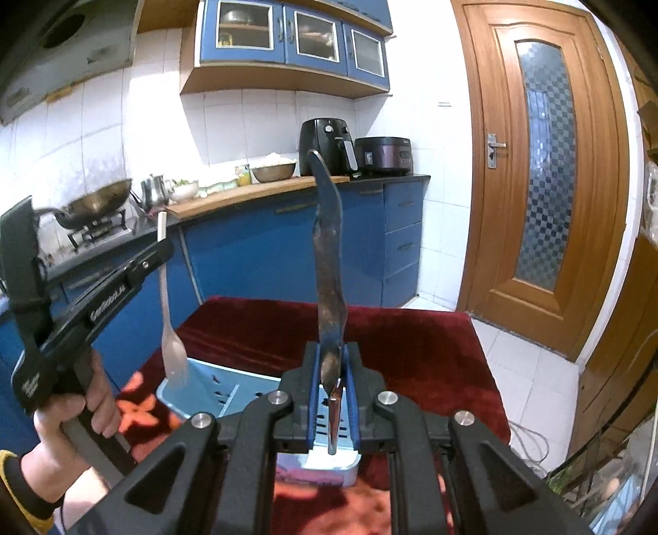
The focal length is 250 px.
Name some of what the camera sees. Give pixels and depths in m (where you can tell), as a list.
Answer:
- dark curved metal knife (327,263): 0.097 m
- pale plastic fork (174,362): 0.193 m
- light-blue slotted plastic caddy (222,395)

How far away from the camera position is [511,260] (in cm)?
106.4

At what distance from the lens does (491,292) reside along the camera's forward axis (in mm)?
1199

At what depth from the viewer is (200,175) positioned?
0.964m

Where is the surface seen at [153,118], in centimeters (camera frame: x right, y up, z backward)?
(-75.8, 71.9, -70.1)

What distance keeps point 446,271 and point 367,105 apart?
1173 millimetres

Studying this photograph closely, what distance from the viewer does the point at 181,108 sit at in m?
0.766

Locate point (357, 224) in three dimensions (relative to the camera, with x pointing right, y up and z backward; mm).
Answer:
(117, 254, -1017)

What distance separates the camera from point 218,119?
909mm

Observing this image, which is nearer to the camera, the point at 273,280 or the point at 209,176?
the point at 273,280

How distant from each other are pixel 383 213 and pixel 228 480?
3.824ft

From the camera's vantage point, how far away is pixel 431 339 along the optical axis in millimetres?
385

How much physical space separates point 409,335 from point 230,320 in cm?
33.9

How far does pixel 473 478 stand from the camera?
1.66 inches

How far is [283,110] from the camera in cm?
109.8

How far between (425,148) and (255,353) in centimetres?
135.3

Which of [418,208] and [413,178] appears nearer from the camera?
[413,178]

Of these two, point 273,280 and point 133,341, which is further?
point 273,280
